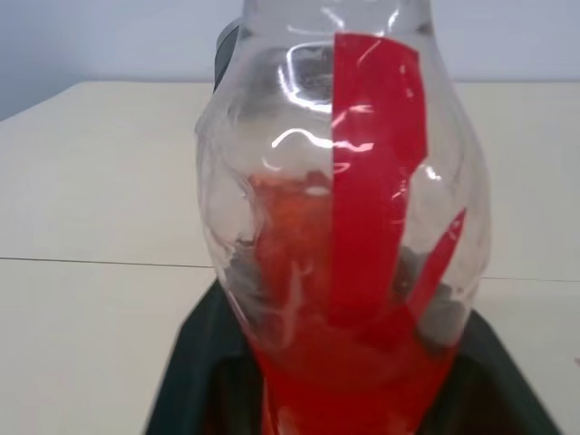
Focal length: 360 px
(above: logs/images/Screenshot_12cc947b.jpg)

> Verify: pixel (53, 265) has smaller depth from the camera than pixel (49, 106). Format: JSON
{"estimate": true}
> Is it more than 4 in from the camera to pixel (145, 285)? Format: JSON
{"estimate": true}
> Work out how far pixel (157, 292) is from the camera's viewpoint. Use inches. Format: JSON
{"estimate_in": 7.7}
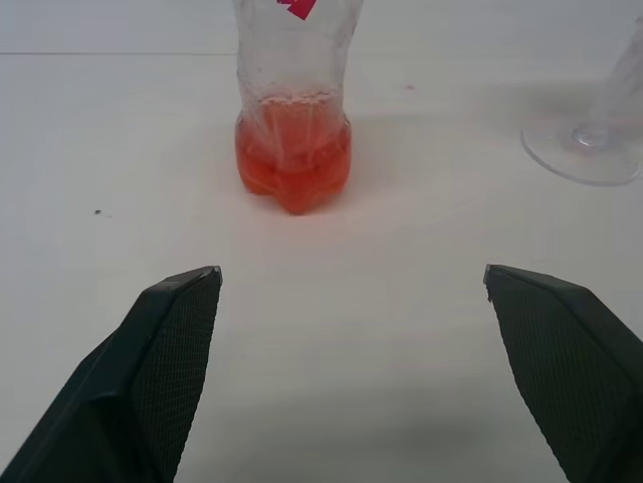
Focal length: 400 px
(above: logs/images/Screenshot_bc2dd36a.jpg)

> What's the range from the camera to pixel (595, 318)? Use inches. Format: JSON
{"estimate_in": 2.7}
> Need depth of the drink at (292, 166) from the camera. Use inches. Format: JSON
{"estimate_in": 7.0}
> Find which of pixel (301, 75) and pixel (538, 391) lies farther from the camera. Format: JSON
{"estimate": "pixel (301, 75)"}
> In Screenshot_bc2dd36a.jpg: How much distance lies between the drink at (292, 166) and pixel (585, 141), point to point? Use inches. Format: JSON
{"estimate_in": 7.0}
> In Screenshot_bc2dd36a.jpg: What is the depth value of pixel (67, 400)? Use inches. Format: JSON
{"estimate_in": 2.3}
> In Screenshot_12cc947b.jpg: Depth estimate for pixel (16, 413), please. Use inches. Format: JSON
{"estimate_in": 5.6}
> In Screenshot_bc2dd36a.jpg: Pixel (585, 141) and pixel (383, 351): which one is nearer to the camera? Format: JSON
{"estimate": "pixel (383, 351)"}
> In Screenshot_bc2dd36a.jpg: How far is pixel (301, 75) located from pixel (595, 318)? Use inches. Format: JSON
{"estimate_in": 5.0}
